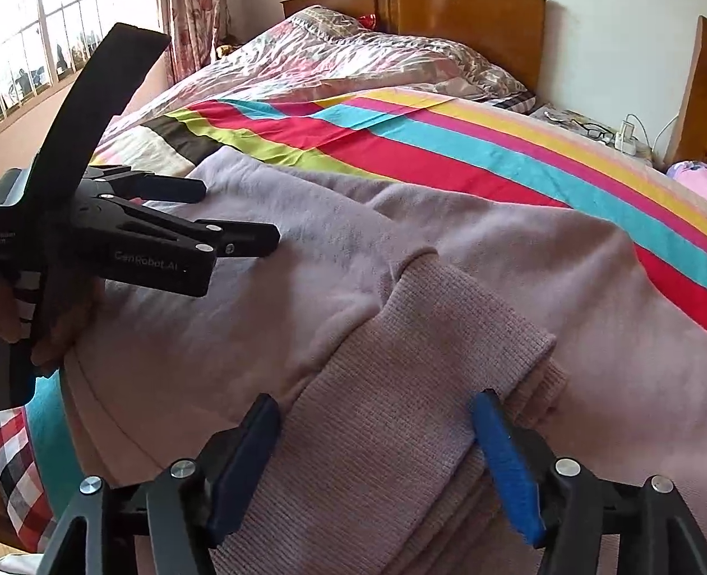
> Not the pixel distance, the real one: how far is the surface at (139, 414) from the surface at (370, 433)?
~101 millimeters
> Which one is closer up, the surface at (583, 105) or the surface at (370, 433)?
the surface at (370, 433)
> depth of the surface at (464, 251)
~180 millimeters
> Which is nearer to the camera, would you say: the surface at (551, 155) or the surface at (202, 277)?
the surface at (202, 277)
> Which one's further back, the surface at (139, 414) or the surface at (523, 91)?
the surface at (523, 91)
> For the log: distance between the surface at (583, 105) and the surface at (523, 91)?
~274 millimeters
> Find the real distance, not the image one, between the surface at (551, 155) and the surface at (464, 251).
~213 millimeters
